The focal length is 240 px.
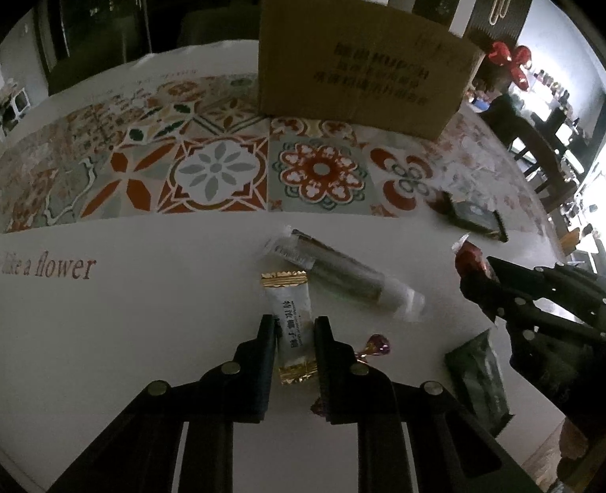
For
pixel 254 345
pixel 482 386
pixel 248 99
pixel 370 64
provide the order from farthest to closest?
pixel 248 99
pixel 370 64
pixel 482 386
pixel 254 345

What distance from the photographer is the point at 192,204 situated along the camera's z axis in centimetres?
16.9

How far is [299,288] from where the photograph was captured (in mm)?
123

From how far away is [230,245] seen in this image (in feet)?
0.511

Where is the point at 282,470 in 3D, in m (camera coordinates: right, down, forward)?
(-0.010, 0.121, 0.090)

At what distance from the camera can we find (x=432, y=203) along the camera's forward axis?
204 millimetres

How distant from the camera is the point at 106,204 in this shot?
160 mm

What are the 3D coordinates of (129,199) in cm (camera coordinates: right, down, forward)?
(-14.5, -4.3, 16.5)

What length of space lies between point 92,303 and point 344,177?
0.726 ft

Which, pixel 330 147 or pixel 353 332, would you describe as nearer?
pixel 353 332

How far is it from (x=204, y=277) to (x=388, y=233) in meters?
0.135

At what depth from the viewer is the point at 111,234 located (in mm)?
147

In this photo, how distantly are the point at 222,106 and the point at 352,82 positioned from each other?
15.0 centimetres

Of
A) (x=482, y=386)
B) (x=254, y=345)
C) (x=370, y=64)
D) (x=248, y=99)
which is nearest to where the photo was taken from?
(x=254, y=345)

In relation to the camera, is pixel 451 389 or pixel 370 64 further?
pixel 370 64

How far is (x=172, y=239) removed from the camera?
0.152 metres

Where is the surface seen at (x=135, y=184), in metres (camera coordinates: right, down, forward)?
(-0.146, -0.057, 0.173)

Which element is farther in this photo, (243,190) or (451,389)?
(243,190)

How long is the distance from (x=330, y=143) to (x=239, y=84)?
18.2cm

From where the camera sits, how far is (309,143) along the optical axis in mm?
220

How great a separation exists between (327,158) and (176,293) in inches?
6.51

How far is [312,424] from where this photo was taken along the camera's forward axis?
0.107 metres

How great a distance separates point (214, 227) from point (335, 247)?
8.4 centimetres
